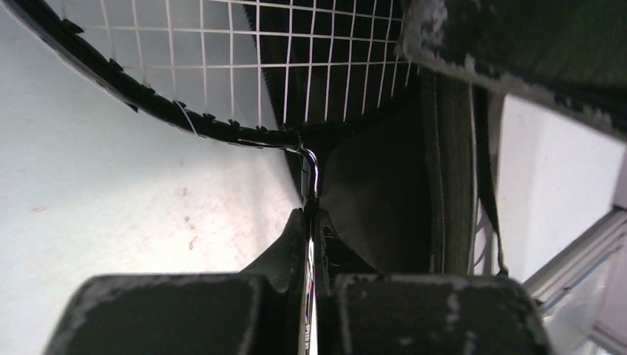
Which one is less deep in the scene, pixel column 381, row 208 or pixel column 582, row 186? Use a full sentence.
Of pixel column 381, row 208 and pixel column 582, row 186, the one in front from the camera's view is pixel column 381, row 208.
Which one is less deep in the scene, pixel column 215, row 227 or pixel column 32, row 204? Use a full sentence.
Of pixel column 215, row 227 and pixel column 32, row 204, the one in front from the camera's view is pixel column 32, row 204.
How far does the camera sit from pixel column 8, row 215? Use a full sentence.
Pixel column 8, row 215 lies at roughly 0.127 m from the camera.
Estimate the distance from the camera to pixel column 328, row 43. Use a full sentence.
The photo places pixel column 328, row 43 at a depth of 0.162 m.
